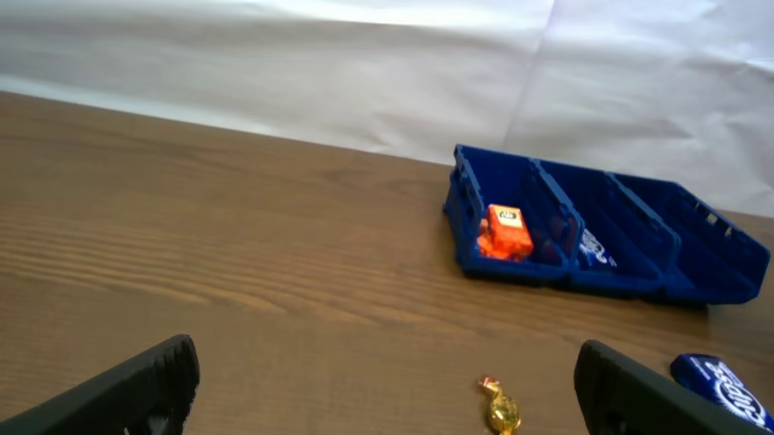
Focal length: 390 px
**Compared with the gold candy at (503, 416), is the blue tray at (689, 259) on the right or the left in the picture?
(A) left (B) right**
(B)

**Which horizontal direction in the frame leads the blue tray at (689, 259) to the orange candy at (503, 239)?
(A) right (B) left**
(B)

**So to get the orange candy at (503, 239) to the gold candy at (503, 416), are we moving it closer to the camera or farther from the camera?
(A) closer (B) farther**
(A)

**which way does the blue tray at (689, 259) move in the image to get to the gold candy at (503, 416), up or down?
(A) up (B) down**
(B)

